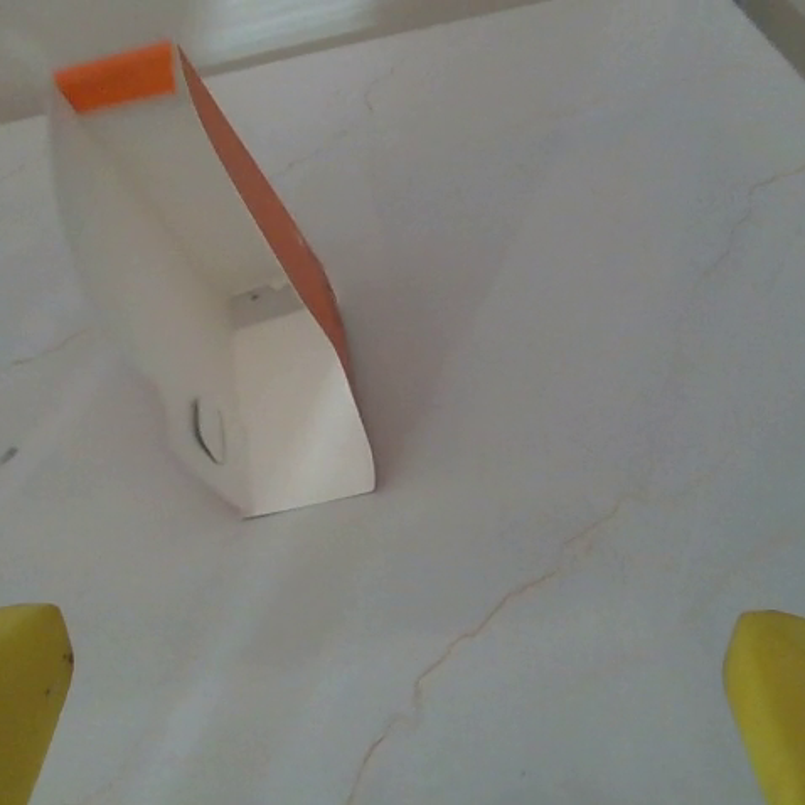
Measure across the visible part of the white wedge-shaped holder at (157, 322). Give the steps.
Physical size ~ 18.1 cm
Edge pixels: (89, 61), (323, 501)
Apparent size = sqrt((323 - 89)**2 + (501 - 61)**2) = 498 px
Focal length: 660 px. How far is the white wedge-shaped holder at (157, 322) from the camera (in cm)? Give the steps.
Depth = focal length * physical size / apparent size = 660 * 18.1 / 498 = 24.0 cm
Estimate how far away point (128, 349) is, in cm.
22.3
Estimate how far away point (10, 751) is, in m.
0.082
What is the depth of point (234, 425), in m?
0.282
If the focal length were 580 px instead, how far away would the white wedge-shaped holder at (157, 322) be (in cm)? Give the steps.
Depth = focal length * physical size / apparent size = 580 * 18.1 / 498 = 21.1 cm
